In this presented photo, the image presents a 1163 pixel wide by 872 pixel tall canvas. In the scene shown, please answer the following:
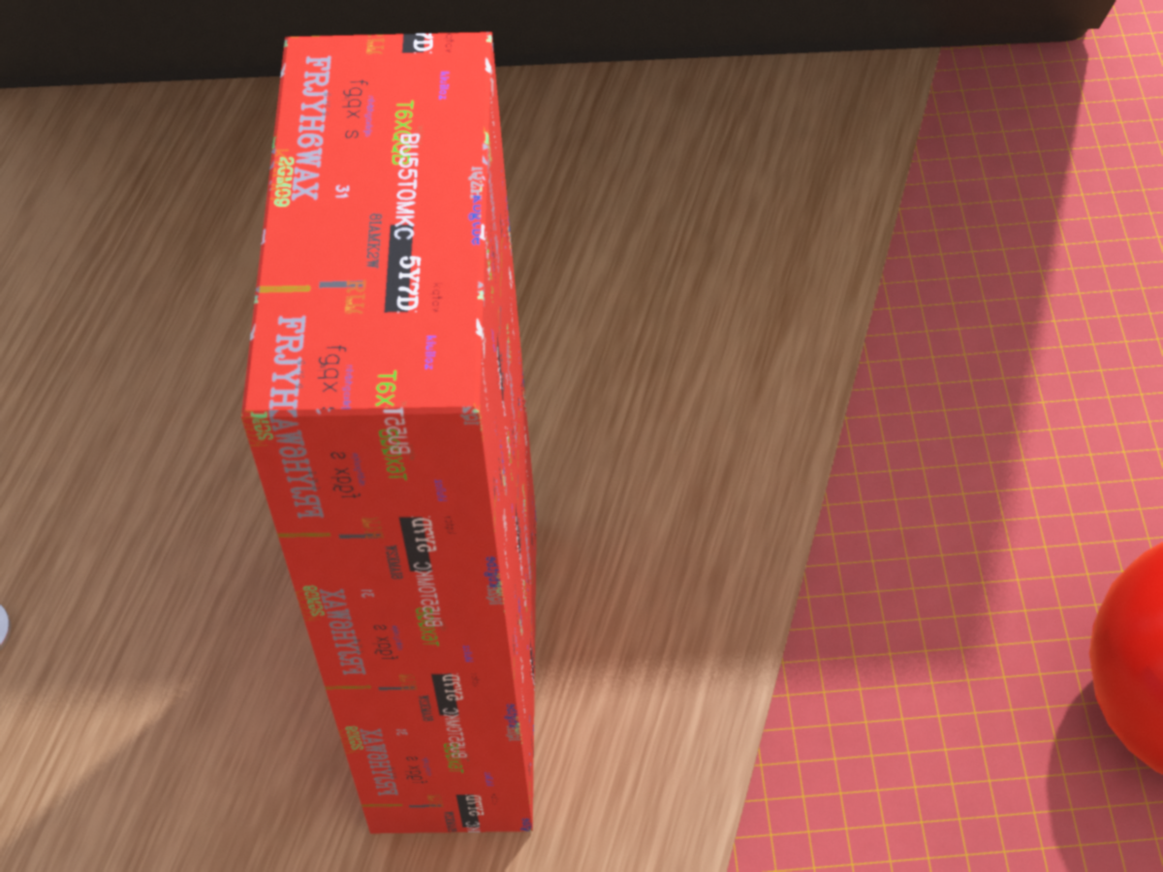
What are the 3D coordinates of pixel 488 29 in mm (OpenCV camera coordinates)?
(-27, -120, 567)

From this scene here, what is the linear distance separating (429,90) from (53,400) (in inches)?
8.72

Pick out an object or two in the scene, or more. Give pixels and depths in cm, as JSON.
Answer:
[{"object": "box", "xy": [401, 421], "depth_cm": 31.1}]

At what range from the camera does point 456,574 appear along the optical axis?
352 mm

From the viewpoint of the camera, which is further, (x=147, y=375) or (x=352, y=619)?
(x=147, y=375)

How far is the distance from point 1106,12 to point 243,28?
255 millimetres

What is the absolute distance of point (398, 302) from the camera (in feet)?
1.053

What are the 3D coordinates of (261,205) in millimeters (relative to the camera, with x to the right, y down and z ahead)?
(-94, -68, 565)

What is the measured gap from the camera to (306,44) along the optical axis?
1.166ft

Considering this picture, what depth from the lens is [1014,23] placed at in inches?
22.79

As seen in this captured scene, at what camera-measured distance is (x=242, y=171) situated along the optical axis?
1.880ft

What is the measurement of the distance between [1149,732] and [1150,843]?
36 mm

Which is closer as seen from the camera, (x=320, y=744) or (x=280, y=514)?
(x=280, y=514)

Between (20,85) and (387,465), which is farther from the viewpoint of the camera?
(20,85)

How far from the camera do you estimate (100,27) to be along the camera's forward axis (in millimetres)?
555

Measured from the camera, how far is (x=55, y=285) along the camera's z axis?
551 millimetres

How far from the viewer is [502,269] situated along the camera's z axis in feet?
1.235

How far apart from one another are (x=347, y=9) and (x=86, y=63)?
8.8 cm
